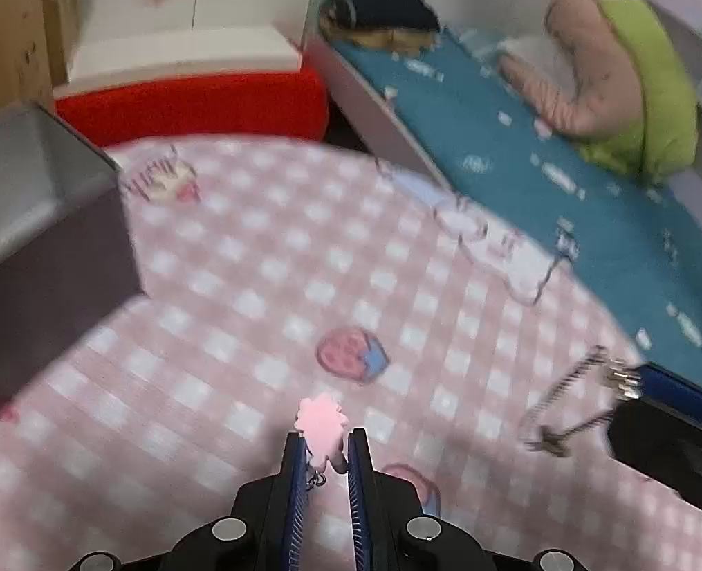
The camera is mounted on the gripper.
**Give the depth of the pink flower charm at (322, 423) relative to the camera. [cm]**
The pink flower charm at (322, 423) sits about 12.8 centimetres away.

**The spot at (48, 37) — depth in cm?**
It's 69.4 centimetres away.

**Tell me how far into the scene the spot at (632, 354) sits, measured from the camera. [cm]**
24.1 centimetres.

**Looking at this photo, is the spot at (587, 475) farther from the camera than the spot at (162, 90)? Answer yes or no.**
no

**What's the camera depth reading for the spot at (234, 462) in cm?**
Approximately 14.5 centimetres.

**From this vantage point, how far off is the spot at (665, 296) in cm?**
The camera is 84.2 centimetres from the spot at (665, 296).

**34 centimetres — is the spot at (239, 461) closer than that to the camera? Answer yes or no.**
yes

